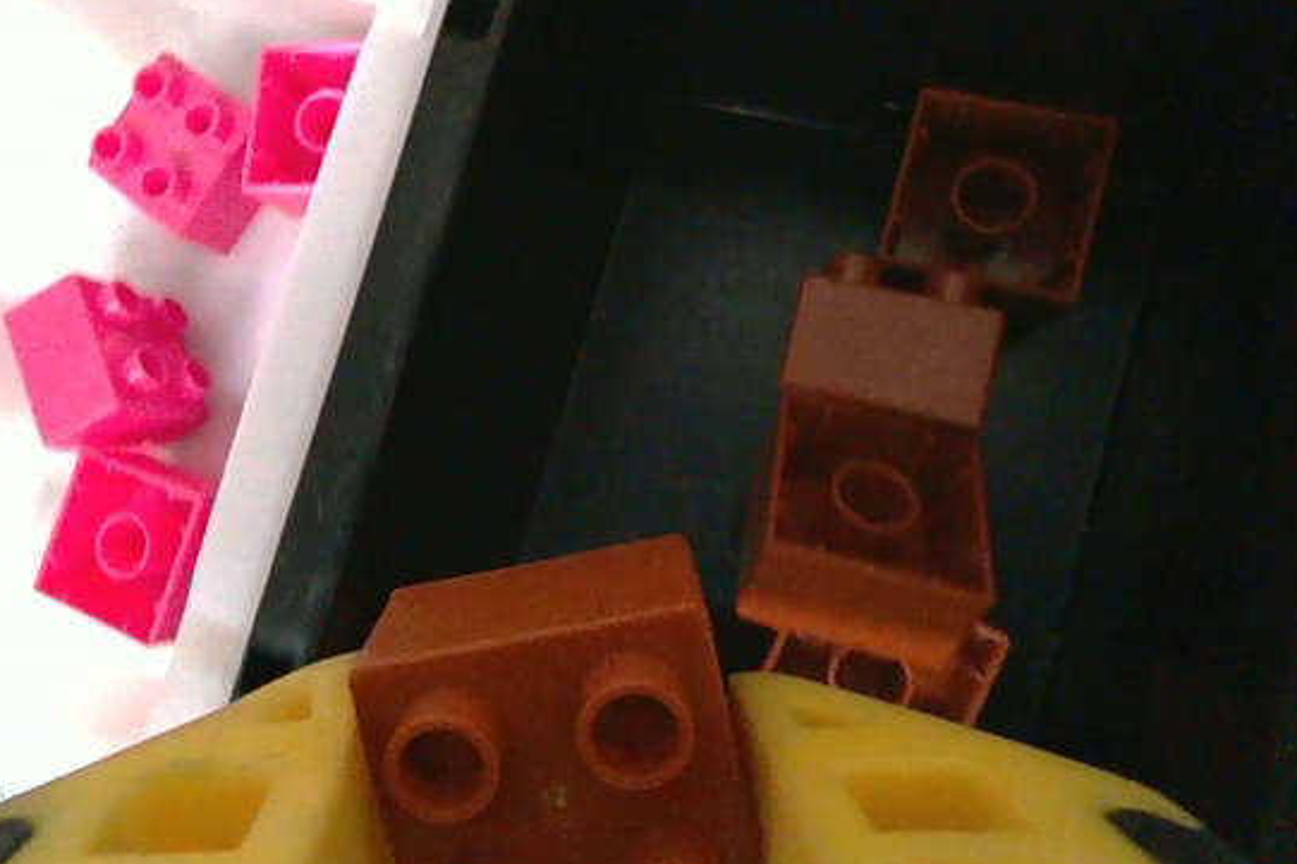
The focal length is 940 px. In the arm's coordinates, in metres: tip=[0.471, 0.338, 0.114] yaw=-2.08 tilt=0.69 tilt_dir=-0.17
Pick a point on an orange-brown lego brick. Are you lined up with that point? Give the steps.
Orange-brown lego brick: at (549, 719)
Spot straight below the gripper: (566, 714)
Offset right in the image ~ 0.002 m
Offset up in the image ~ 0.002 m
Image right, in the arm's axes = (cos(yaw), sin(yaw)) = (cos(-2.08), sin(-2.08)) = (-0.487, -0.873)
Image up, in the arm's axes = (-sin(yaw), cos(yaw)) = (0.873, -0.487)
Move = offset right * image right + offset up * image up = 0.002 * (-0.487, -0.873) + 0.002 * (0.873, -0.487) = (0.001, -0.003) m
New position = tip + move = (0.471, 0.338) + (0.001, -0.003) = (0.472, 0.335) m
Distance to move = sqrt(0.001**2 + (-0.003)**2) = 0.003 m
Lined up (within 0.02 m)? 0.003 < 0.02, so yes
